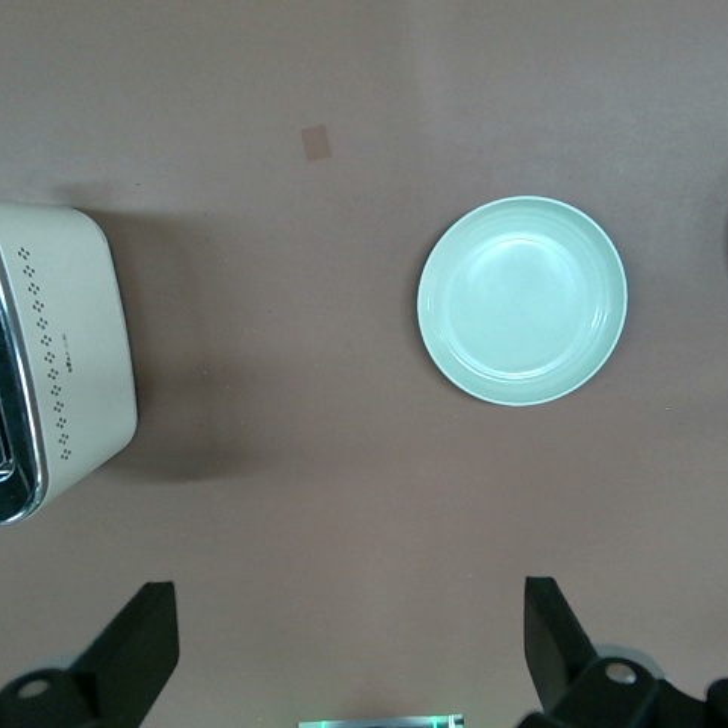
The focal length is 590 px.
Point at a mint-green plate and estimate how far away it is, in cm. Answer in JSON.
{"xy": [524, 281], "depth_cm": 56.8}
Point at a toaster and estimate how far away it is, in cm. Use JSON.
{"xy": [14, 332], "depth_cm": 41.4}
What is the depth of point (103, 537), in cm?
64.3
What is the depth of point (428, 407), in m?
0.604
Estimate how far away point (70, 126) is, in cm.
55.2
